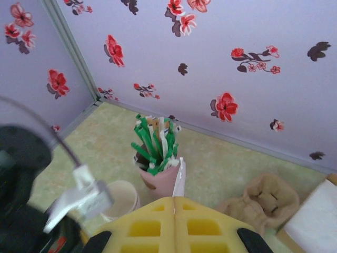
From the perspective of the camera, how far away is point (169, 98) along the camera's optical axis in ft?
2.42

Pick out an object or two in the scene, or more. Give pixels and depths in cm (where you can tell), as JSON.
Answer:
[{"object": "brown carrier", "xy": [263, 200], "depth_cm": 49.6}, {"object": "thin white strip", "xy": [180, 177]}]

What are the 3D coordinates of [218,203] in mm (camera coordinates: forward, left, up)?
(555, -131, -207)

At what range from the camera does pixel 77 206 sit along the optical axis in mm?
242

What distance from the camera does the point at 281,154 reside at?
0.64m

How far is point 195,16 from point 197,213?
51.3 centimetres

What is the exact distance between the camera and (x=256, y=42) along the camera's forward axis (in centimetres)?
46.0

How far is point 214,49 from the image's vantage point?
0.52 m

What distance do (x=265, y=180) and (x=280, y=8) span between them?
37.7cm

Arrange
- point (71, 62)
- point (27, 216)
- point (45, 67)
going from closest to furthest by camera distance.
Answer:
1. point (27, 216)
2. point (45, 67)
3. point (71, 62)

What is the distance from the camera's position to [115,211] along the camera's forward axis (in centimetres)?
48.6

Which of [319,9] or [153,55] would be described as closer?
[319,9]

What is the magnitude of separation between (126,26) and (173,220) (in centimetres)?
65.0

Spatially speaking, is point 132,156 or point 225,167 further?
point 132,156

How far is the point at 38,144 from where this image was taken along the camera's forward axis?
21.4 cm

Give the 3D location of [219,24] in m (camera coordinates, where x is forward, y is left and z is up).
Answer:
(0.474, -0.116, 0.238)

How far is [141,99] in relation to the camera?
2.709 feet

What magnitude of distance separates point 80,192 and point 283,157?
0.60 m
